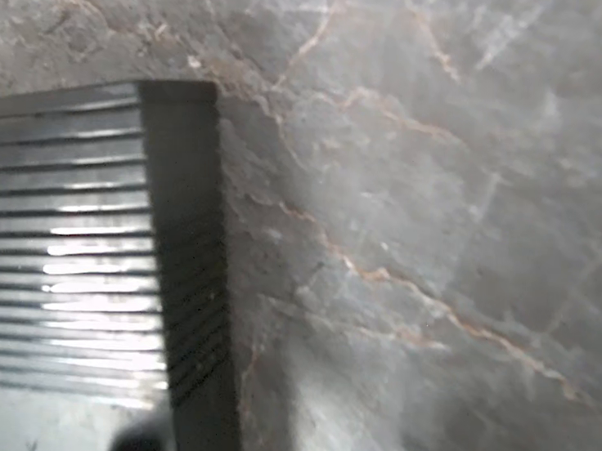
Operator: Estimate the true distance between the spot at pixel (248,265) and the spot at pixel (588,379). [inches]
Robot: Approximately 2.4 inches
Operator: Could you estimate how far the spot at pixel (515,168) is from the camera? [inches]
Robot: Approximately 3.8 inches
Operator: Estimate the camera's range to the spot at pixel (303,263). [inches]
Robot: Approximately 4.3 inches
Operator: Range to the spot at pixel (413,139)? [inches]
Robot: Approximately 3.9 inches
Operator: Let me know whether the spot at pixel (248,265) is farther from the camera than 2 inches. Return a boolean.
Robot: True
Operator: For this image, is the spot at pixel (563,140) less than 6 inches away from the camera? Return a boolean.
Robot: True
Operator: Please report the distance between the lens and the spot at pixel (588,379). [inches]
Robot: Approximately 3.9 inches
